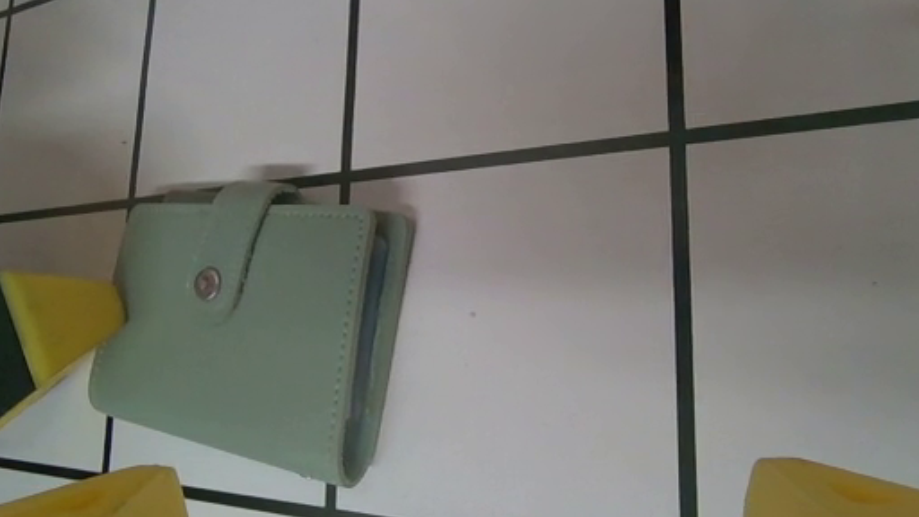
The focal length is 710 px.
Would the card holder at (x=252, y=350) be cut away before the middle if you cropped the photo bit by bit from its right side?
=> no
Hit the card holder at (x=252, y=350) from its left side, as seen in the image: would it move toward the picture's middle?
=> yes
